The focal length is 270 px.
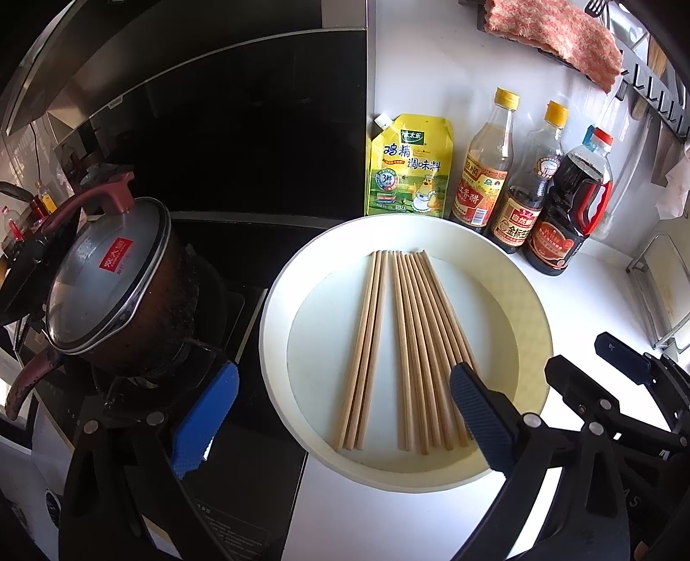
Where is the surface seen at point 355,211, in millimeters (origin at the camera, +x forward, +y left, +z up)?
(384, -16, 116)

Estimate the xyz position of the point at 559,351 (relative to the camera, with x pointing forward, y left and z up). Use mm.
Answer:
(274, -303, -87)

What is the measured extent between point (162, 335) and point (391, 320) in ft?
0.77

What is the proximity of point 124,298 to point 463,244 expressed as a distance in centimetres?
35.6

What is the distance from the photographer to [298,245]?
1.271 ft

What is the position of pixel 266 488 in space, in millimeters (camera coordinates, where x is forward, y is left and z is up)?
(197, 77, -195)

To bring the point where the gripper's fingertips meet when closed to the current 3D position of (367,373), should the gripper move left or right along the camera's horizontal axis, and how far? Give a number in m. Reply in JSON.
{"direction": "right", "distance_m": 0.022}

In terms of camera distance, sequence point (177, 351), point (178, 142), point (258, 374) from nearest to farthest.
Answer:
point (177, 351), point (258, 374), point (178, 142)

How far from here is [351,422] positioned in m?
0.22

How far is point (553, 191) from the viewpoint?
28.2cm

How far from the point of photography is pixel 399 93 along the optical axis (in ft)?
0.96

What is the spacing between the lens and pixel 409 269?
1.054 feet

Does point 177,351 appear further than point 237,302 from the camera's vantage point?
No

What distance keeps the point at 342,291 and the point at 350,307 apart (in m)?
0.02

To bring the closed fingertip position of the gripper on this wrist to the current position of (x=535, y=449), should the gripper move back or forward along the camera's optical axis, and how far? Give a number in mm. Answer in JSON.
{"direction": "back", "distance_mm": 82}

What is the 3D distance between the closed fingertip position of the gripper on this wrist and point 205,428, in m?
0.08

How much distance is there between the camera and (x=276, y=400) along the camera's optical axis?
18.1 centimetres

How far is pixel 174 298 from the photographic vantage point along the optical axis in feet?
0.69

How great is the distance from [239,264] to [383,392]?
26.8 cm

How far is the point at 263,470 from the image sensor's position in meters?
0.21

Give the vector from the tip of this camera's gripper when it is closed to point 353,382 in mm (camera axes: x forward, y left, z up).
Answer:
(110, -8, -54)

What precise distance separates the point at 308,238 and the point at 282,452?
0.29m

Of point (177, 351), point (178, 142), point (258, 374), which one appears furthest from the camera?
point (178, 142)

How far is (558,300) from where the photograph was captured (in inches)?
12.72

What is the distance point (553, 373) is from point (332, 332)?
0.21m

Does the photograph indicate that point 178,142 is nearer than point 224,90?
No

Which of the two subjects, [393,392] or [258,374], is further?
[258,374]
